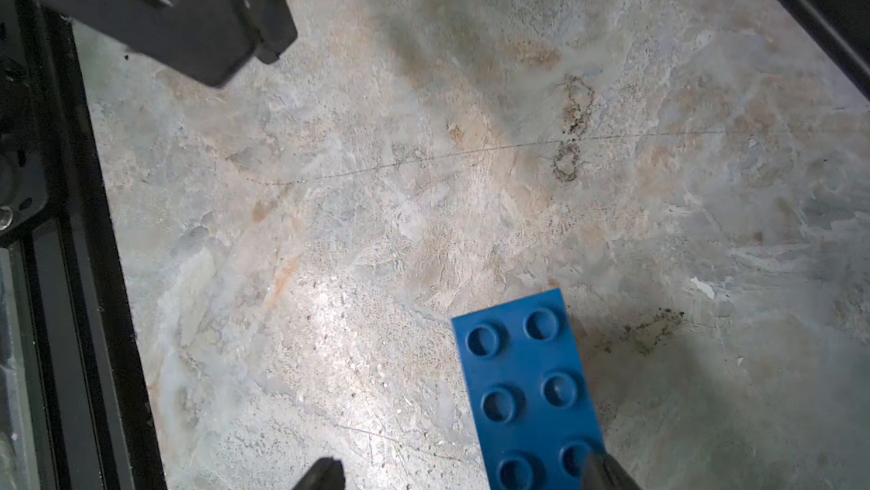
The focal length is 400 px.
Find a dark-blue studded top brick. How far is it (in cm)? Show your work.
Location: (520, 361)
Endpoints: (481, 447), (596, 420)
Apparent size = sqrt((596 - 481)^2 + (447 - 420)^2) = 118 px
Physical size: about 3.3 cm
Distance from the camera = focal length * physical size / apparent size = 400 * 3.3 / 118 = 11.2 cm
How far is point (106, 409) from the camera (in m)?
0.22
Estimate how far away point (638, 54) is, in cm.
19.8
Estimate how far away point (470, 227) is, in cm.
19.9
